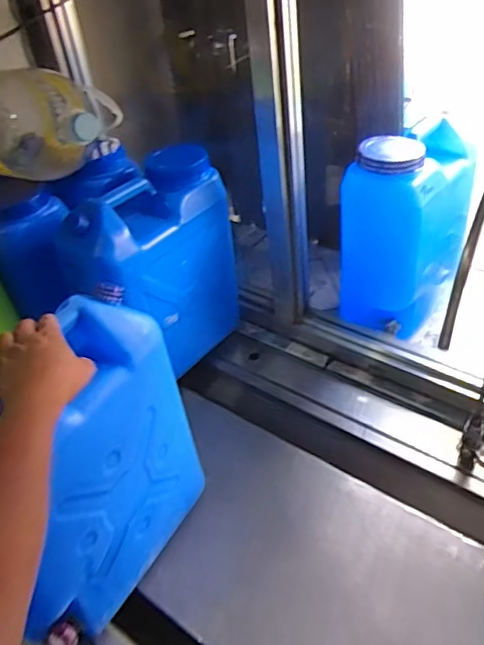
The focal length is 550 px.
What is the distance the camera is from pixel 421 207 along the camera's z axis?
942 mm

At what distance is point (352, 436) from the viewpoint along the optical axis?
1.036 metres

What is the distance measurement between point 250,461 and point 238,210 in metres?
0.828

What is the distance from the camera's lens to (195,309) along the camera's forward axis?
42.09 inches

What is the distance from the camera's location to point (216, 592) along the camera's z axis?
2.696 ft

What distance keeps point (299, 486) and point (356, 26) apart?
0.906 metres

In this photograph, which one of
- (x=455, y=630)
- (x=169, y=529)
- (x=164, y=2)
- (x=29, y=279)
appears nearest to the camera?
(x=455, y=630)

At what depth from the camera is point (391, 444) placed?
1013 millimetres

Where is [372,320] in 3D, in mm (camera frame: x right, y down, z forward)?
(272, -9, 1136)

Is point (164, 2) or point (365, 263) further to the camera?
point (164, 2)

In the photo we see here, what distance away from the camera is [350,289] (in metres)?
1.136

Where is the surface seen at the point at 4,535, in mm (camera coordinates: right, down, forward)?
(-168, 148, 416)

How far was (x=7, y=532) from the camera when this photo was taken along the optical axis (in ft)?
1.375

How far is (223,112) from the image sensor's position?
1.362 m

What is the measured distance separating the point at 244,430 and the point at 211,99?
0.818m

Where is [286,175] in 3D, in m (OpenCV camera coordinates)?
(0.081, -0.265, 0.956)

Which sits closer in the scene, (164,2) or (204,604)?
(204,604)

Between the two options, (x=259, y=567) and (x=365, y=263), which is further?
(x=365, y=263)

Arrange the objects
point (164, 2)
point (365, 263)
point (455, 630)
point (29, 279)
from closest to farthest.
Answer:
point (455, 630) < point (29, 279) < point (365, 263) < point (164, 2)

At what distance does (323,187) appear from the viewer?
1.349m

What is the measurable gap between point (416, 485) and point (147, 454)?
1.638 feet

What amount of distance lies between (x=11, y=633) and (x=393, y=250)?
84.8 cm

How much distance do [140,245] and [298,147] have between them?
0.323 meters
